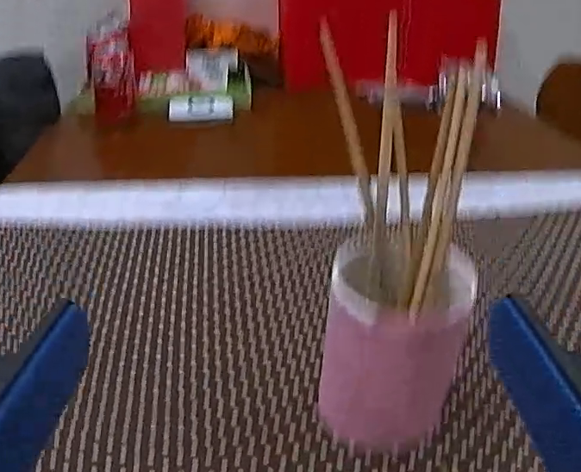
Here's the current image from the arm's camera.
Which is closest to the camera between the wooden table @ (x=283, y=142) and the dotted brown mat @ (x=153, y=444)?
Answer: the dotted brown mat
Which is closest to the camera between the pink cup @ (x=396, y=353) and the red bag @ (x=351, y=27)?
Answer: the pink cup
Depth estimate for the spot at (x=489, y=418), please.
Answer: 33.2 centimeters
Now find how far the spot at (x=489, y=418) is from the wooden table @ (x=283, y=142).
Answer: 48.2 centimeters
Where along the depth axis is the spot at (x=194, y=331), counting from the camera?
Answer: 40.0 centimeters
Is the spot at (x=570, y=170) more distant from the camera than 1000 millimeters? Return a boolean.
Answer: false
